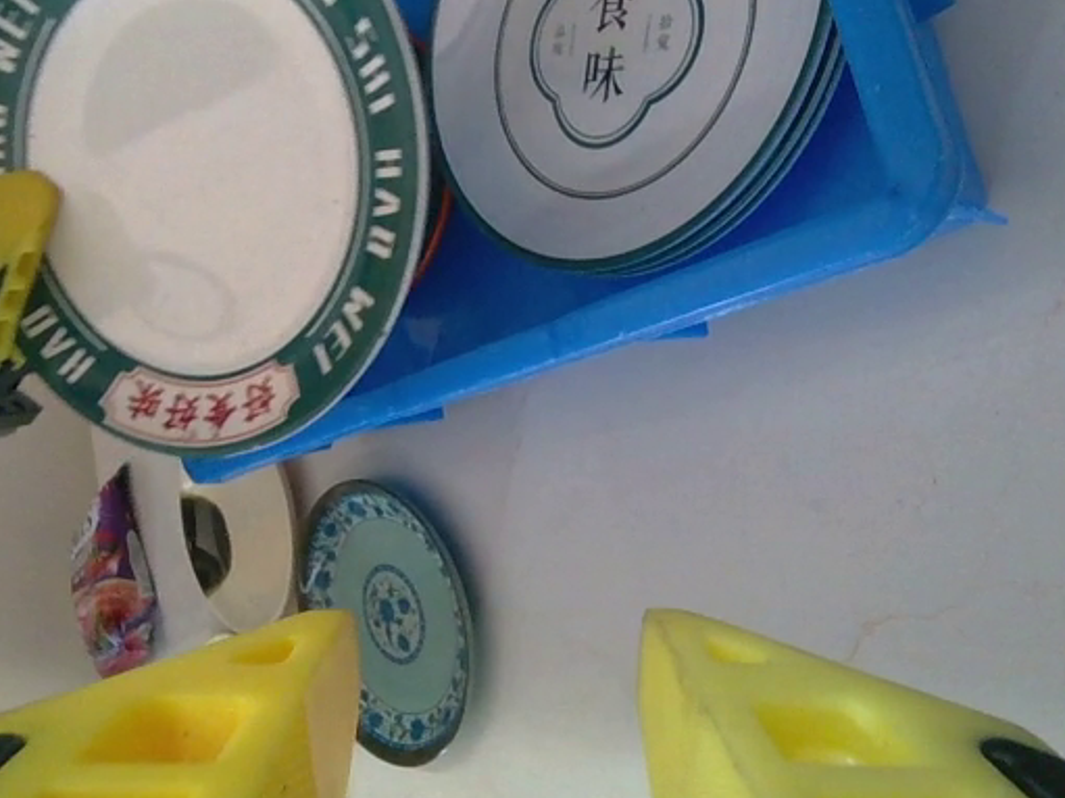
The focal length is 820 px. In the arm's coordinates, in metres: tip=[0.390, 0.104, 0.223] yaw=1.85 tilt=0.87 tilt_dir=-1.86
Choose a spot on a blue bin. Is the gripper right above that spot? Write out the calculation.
Blue bin: pixel (882, 180)
Where the gripper would land: (991, 453)
Gap right in the image ≈ 0.002 m
Gap up in the image ≈ 0.067 m
Image right, in the arm's axes = (cos(yaw), sin(yaw)) = (cos(1.85), sin(1.85)) = (-0.276, 0.961)
Image up, in the arm's axes = (-sin(yaw), cos(yaw)) = (-0.961, -0.276)
Move = gap right * image right + gap up * image up = 0.002 * (-0.276, 0.961) + 0.067 * (-0.961, -0.276) = (-0.065, -0.017) m
New position = tip + move = (0.390, 0.104) + (-0.065, -0.017) = (0.325, 0.087) m
Length of the move = sqrt((-0.065)^2 + (-0.017)^2) = 0.067 m
Lined up (within 0.02 m)? 0.067 >= 0.02, so no
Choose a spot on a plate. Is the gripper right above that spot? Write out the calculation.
Plate: pixel (188, 44)
Where the gripper would land: (991, 453)
Gap right in the image ≈ -0.187 m
Gap up in the image ≈ 0.125 m
Image right, in the arm's axes = (cos(yaw), sin(yaw)) = (cos(1.85), sin(1.85)) = (-0.276, 0.961)
Image up, in the arm's axes = (-sin(yaw), cos(yaw)) = (-0.961, -0.276)
Move = gap right * image right + gap up * image up = -0.187 * (-0.276, 0.961) + 0.125 * (-0.961, -0.276) = (-0.069, -0.214) m
New position = tip + move = (0.390, 0.104) + (-0.069, -0.214) = (0.321, -0.110) m
Length of the move = sqrt((-0.069)^2 + (-0.214)^2) = 0.225 m
Lined up (within 0.02 m)? 0.225 >= 0.02, so no
